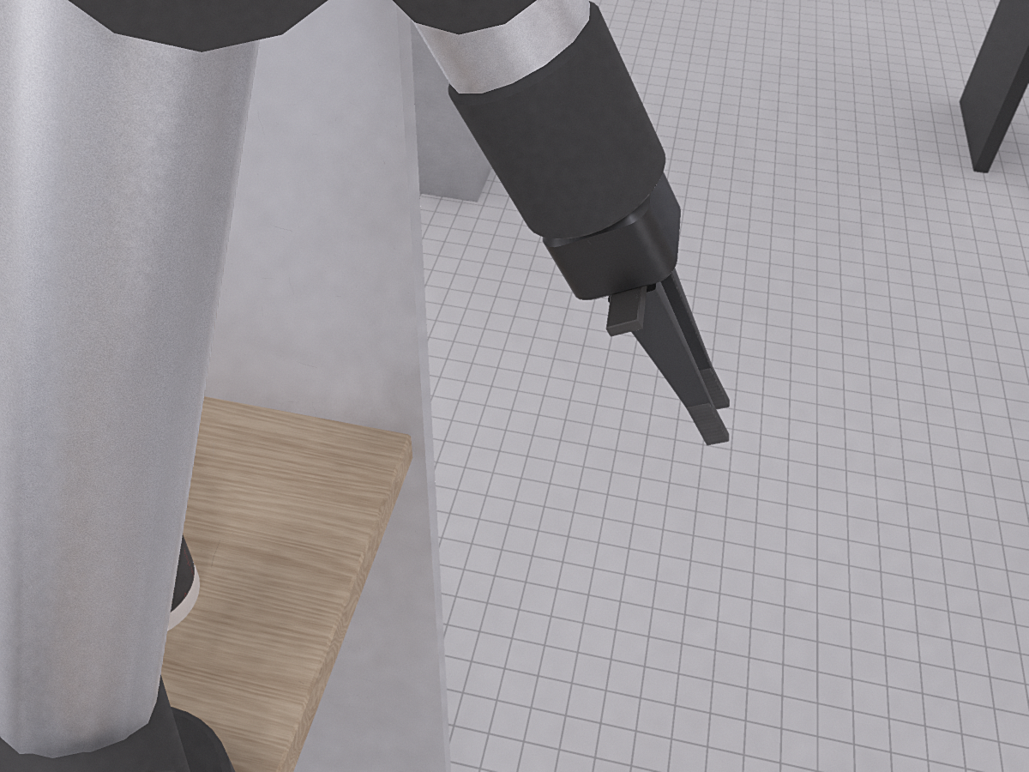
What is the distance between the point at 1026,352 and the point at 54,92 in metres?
2.039

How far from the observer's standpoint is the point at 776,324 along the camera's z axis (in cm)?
194.6

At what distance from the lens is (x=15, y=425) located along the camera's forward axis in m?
0.277

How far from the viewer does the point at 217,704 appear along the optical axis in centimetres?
54.4

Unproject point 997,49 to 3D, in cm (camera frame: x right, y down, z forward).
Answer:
(118.0, -82.2, 232.5)

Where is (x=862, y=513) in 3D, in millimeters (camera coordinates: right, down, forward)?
(592, 217, 1622)

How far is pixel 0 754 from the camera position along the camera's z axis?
1.244 ft

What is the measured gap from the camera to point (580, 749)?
1.328 metres

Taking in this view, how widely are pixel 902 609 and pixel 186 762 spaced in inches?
52.50

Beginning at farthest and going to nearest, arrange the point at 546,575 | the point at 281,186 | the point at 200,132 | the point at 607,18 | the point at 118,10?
1. the point at 607,18
2. the point at 546,575
3. the point at 281,186
4. the point at 200,132
5. the point at 118,10

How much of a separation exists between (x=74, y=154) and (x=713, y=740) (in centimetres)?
130.7

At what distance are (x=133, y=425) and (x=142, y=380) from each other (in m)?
0.017

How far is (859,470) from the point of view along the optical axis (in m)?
1.687

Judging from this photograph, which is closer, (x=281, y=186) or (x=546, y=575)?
(x=281, y=186)

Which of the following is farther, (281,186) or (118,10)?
(281,186)

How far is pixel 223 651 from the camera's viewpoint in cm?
56.7

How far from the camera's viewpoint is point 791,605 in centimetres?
149.5

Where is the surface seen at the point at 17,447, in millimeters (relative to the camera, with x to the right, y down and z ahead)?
(-147, 18, 281)

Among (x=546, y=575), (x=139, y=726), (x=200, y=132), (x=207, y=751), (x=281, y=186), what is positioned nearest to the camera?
(x=200, y=132)

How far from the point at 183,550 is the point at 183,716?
101 millimetres

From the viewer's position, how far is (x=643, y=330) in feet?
1.450

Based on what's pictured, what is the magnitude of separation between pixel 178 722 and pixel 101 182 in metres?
0.363

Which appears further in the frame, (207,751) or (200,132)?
(207,751)
